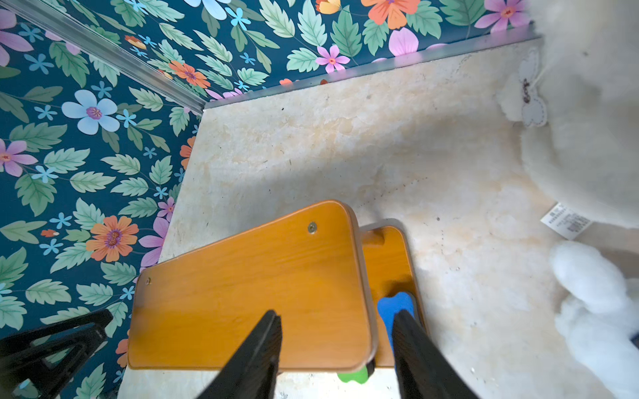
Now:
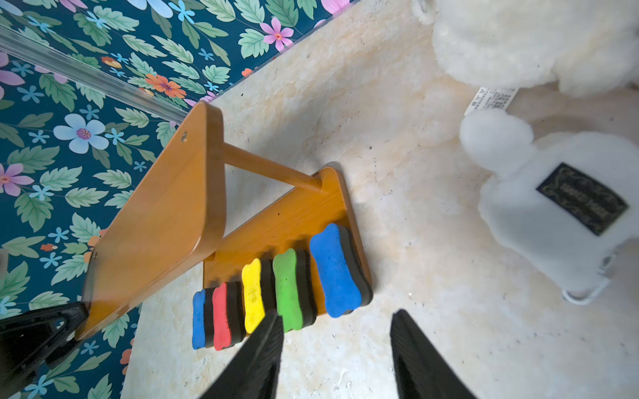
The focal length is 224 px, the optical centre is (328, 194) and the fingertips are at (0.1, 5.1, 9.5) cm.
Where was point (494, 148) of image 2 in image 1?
[591, 288]
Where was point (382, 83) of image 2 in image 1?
[454, 158]
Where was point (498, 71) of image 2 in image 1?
[595, 212]
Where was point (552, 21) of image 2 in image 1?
out of view
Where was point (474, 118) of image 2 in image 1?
[572, 252]
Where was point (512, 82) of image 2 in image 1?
[603, 221]
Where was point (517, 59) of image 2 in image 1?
[621, 216]
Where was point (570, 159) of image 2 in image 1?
out of view
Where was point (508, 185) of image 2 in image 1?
[599, 322]
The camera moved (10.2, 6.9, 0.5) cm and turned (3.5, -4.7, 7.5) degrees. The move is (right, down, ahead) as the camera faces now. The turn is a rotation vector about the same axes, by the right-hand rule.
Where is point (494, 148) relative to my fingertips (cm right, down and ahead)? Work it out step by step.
Same point in image 1: (591, 288)
Lens distortion: small
Without the rotation = (591, 288) rotated by (-3.5, 4.7, -7.5) degrees = (660, 275)
Shift in x = 660 - 494 = 166 px
Pixels from centre = 660 - 328 = 332 px
Depth = (focal length * move right - pixels from centre * move ahead) / shift = (224 * 10.2 - 332 * 0.5) / 166 = (2284.8 - 166) / 166 = 2118.8 / 166 = 12.8 cm
Right of the camera ~ 9.5 cm
Down from the camera ~ -2.4 cm
From the fingertips = (right, down, depth) - fingertips = (9.5, -2.4, 12.8) - (0.1, 5.1, 9.5) = (9.4, -7.5, 3.3) cm
Is that point where the fingertips would close? no
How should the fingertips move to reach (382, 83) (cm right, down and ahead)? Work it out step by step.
Same point in image 1: (454, 158)
Lens distortion: small
Without the rotation = (454, 158) rotated by (-3.5, 4.7, -7.5) degrees = (473, 152)
Shift in x = 473 - 382 = 91 px
Pixels from centre = 473 - 328 = 145 px
Depth = (focal length * move right - pixels from centre * move ahead) / shift = (224 * 10.2 - 145 * 0.5) / 91 = (2284.8 - 72.5) / 91 = 2212.3 / 91 = 24.3 cm
Right of the camera ~ 5.8 cm
Down from the camera ~ -11.2 cm
From the fingertips = (right, down, depth) - fingertips = (5.8, -11.2, 24.3) - (0.1, 5.1, 9.5) = (5.7, -16.3, 14.8) cm
Is that point where the fingertips would close? no
